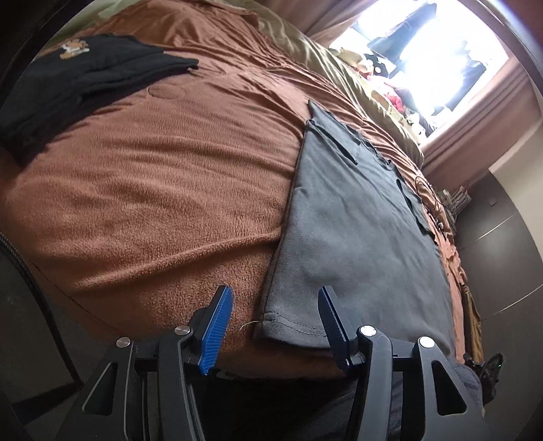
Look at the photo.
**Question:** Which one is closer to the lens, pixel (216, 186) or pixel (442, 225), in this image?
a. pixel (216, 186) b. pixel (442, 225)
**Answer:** a

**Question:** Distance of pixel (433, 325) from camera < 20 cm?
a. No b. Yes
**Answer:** a

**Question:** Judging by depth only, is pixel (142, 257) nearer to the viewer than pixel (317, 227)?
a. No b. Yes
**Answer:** b

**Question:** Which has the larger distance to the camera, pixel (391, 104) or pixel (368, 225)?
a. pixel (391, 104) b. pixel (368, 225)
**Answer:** a

